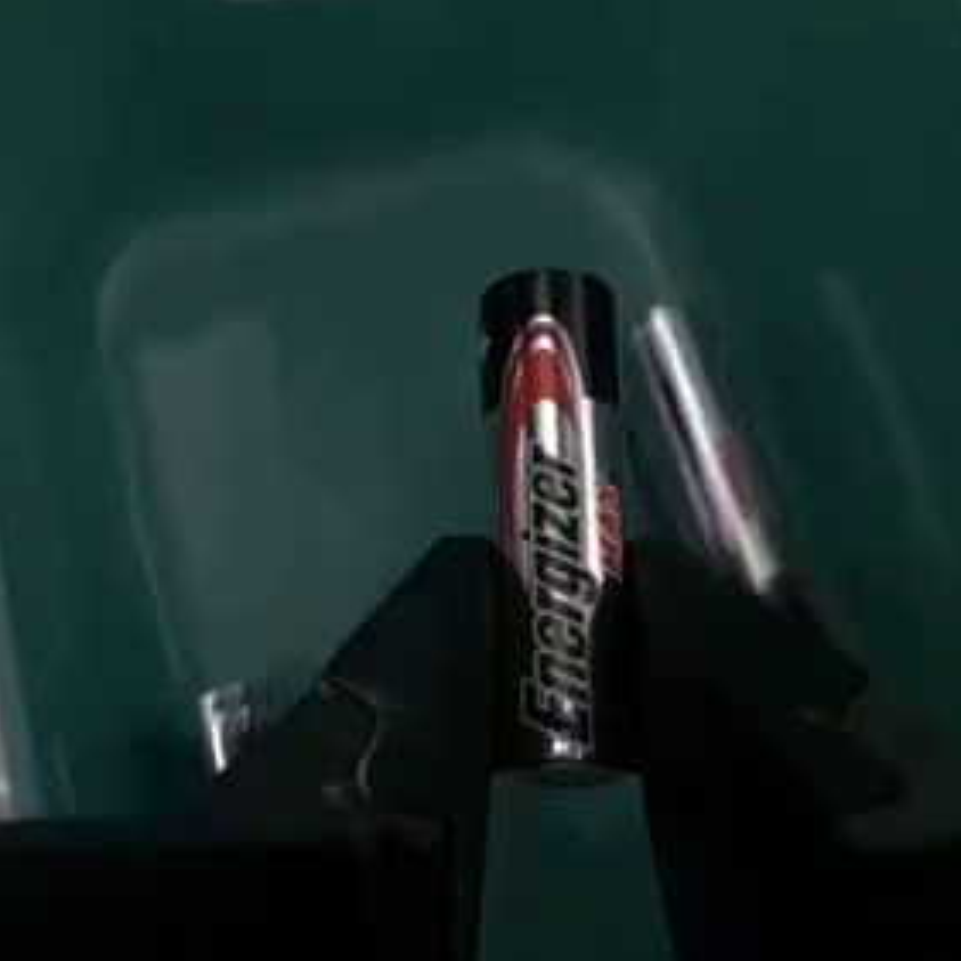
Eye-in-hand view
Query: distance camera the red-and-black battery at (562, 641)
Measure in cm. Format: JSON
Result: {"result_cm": 9.7}
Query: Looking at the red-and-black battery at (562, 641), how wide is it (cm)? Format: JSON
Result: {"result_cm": 1.1}
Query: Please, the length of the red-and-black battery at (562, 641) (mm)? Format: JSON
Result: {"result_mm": 47}
